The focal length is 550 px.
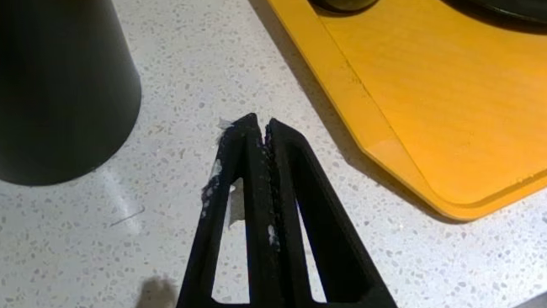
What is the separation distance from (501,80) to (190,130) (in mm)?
233

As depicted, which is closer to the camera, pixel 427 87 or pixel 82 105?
pixel 82 105

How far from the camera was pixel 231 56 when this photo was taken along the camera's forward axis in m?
0.415

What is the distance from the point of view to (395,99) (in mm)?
404

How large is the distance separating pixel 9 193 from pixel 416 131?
288 mm

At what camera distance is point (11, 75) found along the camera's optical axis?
0.853ft

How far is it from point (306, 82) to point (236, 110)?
0.190ft

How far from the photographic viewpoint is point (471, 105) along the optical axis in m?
0.407

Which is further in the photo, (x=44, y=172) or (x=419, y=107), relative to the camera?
(x=419, y=107)

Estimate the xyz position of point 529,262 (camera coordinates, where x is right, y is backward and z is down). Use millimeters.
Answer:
(162, -359, 70)

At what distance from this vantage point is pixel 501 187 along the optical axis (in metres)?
0.380

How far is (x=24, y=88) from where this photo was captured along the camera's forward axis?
27.2 centimetres

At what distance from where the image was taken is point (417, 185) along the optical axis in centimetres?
35.3

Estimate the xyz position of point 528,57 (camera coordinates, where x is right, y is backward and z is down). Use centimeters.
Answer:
(19.1, -42.9, -7.3)

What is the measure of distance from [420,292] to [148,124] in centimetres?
21.4

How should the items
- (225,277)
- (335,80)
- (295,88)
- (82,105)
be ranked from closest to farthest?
(82,105) → (225,277) → (335,80) → (295,88)

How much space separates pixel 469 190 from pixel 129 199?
0.229 meters

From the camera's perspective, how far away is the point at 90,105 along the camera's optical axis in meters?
0.317

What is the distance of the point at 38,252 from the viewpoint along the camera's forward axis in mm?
335

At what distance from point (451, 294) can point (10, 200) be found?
0.965 feet

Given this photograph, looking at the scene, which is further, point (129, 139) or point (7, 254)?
point (129, 139)

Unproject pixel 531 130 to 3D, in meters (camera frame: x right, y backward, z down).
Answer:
(0.181, -0.401, -0.016)

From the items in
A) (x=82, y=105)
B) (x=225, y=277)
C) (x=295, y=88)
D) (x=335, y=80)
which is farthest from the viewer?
(x=295, y=88)
